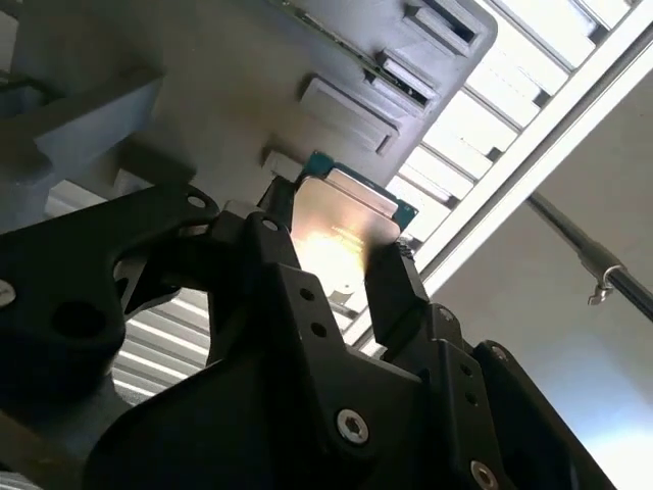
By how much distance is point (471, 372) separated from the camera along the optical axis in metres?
0.09

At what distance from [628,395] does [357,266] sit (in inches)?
83.53

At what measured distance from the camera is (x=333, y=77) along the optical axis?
224mm

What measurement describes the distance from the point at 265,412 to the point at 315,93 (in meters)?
0.19

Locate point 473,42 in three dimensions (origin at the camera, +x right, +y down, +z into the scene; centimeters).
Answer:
(7.2, -9.8, 19.4)

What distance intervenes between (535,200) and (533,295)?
3.207 ft

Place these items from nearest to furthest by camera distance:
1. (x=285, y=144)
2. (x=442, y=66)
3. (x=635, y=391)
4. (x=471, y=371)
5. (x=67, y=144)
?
(x=471, y=371) < (x=67, y=144) < (x=442, y=66) < (x=285, y=144) < (x=635, y=391)

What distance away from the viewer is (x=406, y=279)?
0.13 meters

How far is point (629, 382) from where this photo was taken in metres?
1.67

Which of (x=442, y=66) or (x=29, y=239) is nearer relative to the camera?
(x=29, y=239)

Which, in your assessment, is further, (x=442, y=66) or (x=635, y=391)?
(x=635, y=391)

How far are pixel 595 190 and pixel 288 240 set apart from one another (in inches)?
53.12

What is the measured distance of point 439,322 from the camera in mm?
112

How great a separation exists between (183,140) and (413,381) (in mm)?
207

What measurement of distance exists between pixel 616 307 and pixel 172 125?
5.495ft

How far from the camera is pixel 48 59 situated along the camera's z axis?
8.57 inches

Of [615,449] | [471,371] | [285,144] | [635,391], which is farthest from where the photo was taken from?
[615,449]

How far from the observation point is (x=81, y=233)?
0.08 m

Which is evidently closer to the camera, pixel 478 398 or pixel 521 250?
pixel 478 398

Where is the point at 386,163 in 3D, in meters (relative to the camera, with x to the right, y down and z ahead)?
(0.037, -0.050, 0.250)

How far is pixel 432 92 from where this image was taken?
0.21 meters

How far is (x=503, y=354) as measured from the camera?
0.11 m

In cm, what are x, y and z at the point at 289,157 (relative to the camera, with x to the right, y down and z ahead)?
(-2.2, -5.3, 24.7)
